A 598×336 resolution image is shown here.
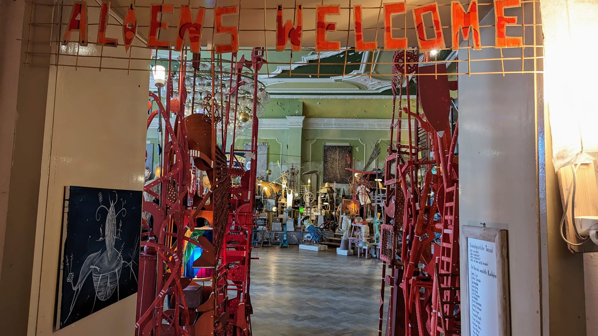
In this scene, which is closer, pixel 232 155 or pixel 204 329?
pixel 204 329

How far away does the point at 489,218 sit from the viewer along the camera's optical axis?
238 centimetres

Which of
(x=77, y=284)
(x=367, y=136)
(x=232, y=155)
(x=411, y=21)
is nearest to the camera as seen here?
(x=77, y=284)

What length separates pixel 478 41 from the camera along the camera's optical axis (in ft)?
5.76

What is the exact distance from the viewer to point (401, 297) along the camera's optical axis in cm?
460

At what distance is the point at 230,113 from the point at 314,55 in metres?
4.00

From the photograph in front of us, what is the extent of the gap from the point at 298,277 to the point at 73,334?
308 inches

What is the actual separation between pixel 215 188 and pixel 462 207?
1959 mm

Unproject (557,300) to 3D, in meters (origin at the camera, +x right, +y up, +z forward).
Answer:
(1.11, -0.57, 1.77)

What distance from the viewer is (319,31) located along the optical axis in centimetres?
176

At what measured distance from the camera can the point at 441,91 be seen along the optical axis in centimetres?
378

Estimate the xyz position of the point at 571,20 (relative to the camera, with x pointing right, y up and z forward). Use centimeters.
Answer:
(117, 63, 176)

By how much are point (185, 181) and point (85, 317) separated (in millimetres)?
1428

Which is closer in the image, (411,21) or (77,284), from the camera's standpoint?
(77,284)

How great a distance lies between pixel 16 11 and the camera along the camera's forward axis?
1.79 meters

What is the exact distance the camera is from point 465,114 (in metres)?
2.76

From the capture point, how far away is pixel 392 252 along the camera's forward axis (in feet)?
14.5

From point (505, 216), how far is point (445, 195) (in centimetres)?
147

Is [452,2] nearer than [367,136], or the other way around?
[452,2]

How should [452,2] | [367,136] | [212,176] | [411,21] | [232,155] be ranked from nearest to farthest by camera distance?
[452,2]
[411,21]
[212,176]
[232,155]
[367,136]

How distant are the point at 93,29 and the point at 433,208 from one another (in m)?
3.29

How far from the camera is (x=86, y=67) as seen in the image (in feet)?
6.18

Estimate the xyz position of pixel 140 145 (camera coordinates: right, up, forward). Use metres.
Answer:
(-1.07, 0.15, 2.79)
